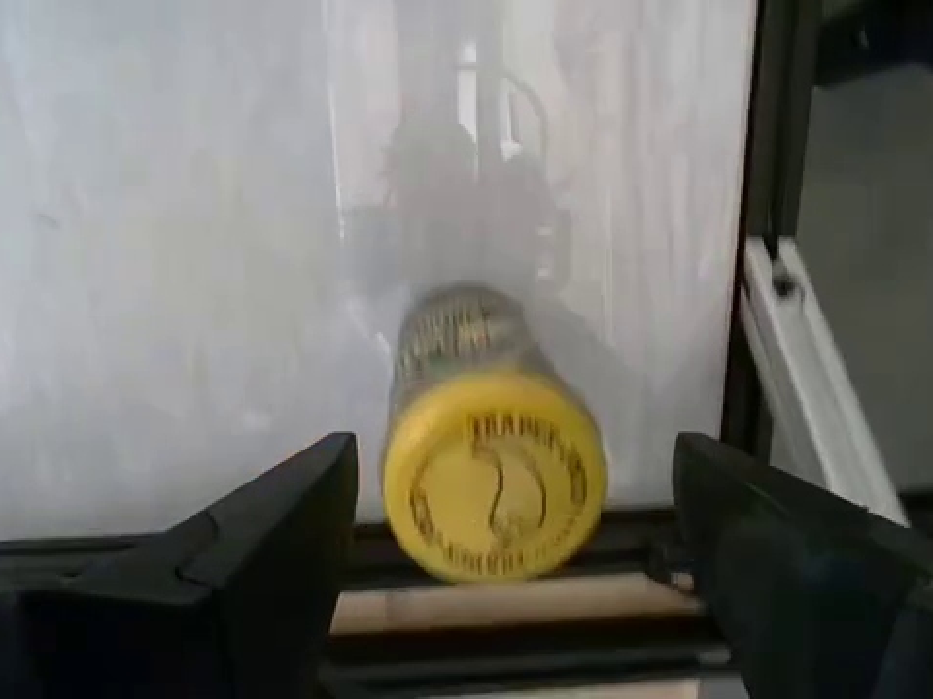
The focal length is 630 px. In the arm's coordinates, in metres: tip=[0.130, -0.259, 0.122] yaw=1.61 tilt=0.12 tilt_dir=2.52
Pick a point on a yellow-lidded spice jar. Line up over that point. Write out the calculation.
Yellow-lidded spice jar: pixel (490, 466)
Where the gripper would land: (510, 427)
Offset right in the image ~ -0.003 m
Offset up in the image ~ -0.009 m
Image right, in the arm's axes = (cos(yaw), sin(yaw)) = (cos(1.61), sin(1.61)) = (-0.039, 0.999)
Image up, in the arm's axes = (-sin(yaw), cos(yaw)) = (-0.999, -0.039)
Move = offset right * image right + offset up * image up = -0.003 * (-0.039, 0.999) + (-0.009) * (-0.999, -0.039) = (0.009, -0.003) m
Goal = tip + move = (0.130, -0.259) + (0.009, -0.003) = (0.139, -0.262) m
Length of the move = sqrt(0.009**2 + (-0.003)**2) = 0.009 m
Lined up to begin with (within 0.02 m)? 0.009 < 0.02, so yes
